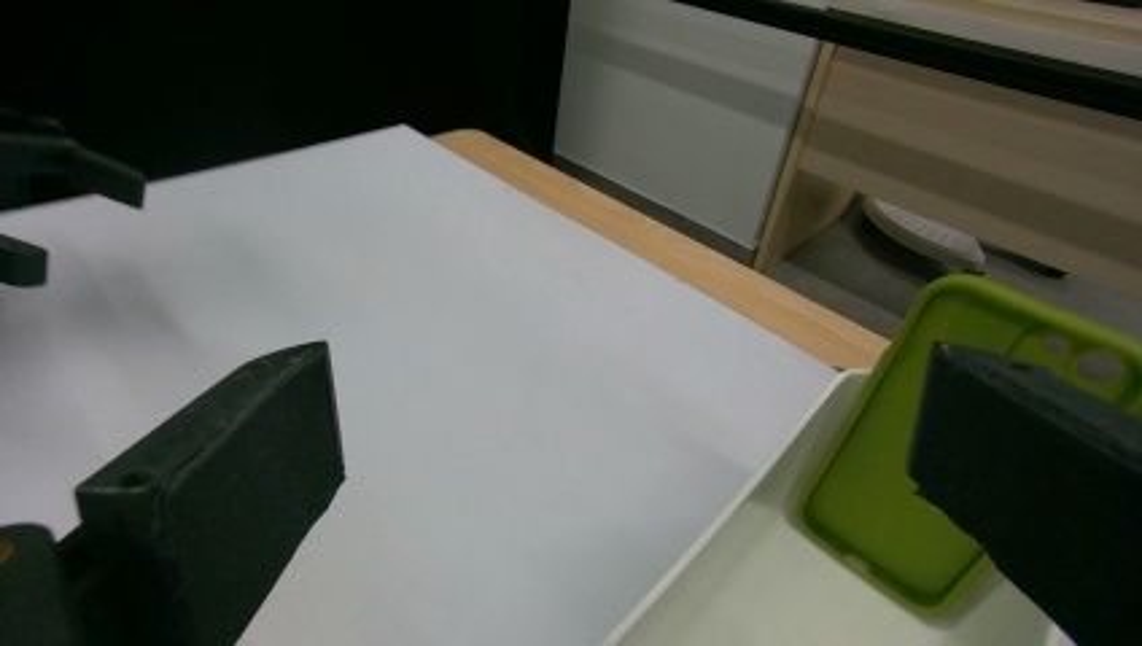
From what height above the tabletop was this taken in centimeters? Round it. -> The camera is at 26cm.
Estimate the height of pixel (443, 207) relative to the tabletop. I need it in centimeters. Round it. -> It's 0cm up.
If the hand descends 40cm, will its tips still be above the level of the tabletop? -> no
